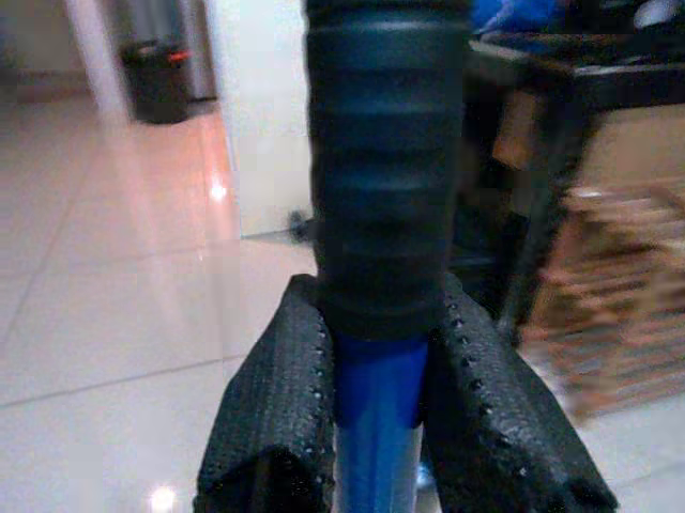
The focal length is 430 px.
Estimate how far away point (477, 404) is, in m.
0.061
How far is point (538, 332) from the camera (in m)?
1.010
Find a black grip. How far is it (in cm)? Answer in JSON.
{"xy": [383, 59], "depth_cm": 5.8}
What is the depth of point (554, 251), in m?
0.901
